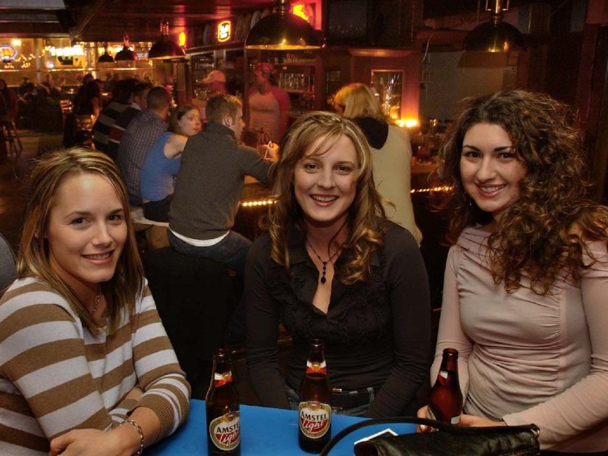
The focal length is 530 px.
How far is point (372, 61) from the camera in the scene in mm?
6105

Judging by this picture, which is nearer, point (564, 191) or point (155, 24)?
point (564, 191)

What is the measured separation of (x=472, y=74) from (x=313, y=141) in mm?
8355

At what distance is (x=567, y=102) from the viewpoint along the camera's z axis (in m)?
6.01

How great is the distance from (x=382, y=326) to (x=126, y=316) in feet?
2.63

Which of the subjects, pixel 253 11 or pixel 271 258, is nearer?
pixel 271 258

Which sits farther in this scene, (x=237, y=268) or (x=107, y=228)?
(x=237, y=268)

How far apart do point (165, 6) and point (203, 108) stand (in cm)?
164

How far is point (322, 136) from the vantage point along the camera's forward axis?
1689mm

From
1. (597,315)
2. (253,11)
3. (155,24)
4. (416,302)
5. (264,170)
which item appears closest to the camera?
(597,315)

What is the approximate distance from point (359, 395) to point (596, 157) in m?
5.26

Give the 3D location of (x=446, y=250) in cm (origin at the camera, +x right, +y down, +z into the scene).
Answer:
(119, 19, 443)

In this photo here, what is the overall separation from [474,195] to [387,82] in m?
5.15

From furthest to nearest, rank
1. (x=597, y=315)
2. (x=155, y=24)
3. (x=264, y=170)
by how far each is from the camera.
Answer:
(x=155, y=24)
(x=264, y=170)
(x=597, y=315)

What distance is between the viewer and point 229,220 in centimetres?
341

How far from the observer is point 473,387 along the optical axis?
1.57 metres

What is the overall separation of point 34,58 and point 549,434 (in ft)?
75.1

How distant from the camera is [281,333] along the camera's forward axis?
3.73 metres

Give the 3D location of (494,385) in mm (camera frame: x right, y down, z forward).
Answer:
(537, 444, 1500)

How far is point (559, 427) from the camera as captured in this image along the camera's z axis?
4.42 ft

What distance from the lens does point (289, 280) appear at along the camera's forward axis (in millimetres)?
1773

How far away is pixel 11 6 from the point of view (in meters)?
12.3

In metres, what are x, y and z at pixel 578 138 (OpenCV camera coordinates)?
(0.77, -0.25, 1.49)
